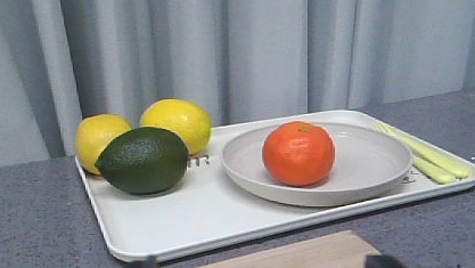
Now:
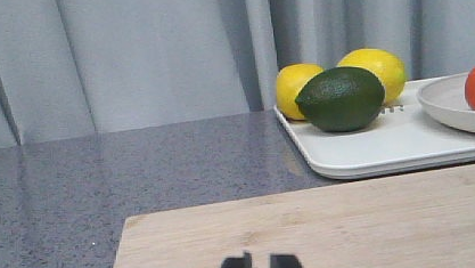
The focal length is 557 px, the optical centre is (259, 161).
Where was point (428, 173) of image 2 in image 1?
[223, 265]
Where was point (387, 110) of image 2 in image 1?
[194, 162]
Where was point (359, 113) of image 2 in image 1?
[161, 177]
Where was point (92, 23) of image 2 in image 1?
out of view
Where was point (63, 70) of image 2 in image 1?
out of view
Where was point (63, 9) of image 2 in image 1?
out of view
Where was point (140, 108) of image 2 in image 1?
out of view
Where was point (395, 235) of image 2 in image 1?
out of view
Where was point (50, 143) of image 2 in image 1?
out of view
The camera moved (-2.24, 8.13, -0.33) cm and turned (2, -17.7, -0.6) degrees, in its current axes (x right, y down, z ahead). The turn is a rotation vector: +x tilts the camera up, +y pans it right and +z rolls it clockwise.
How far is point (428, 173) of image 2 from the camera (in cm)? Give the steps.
Same point in image 1: (223, 265)
Lens distortion: small
Without the rotation = (223, 265) rotated by (-2, 17.7, 0.6) degrees = (397, 289)
Shift in y = 289 − 173 = 116 px
Pixels from centre = 289 − 161 = 128 px
Depth = (focal length × move down − pixels from centre × move ahead) ÷ shift = (557 × 8.13 − 128 × (-0.33)) ÷ 116 = (4528.41 − (-42.24)) ÷ 116 = 4570.65 ÷ 116 = 39.4 cm
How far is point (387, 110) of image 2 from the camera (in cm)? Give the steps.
Same point in image 1: (194, 162)
Lens distortion: small
Without the rotation = (194, 162) rotated by (-2, 17.7, 0.6) degrees = (368, 182)
Shift in y = 182 − 110 = 72 px
Pixels from centre = 182 − 161 = 21 px
Depth = (focal length × move down − pixels from centre × move ahead) ÷ shift = (557 × 8.13 − 21 × (-0.33)) ÷ 72 = (4528.41 − (-6.93)) ÷ 72 = 4535.34 ÷ 72 = 63.0 cm
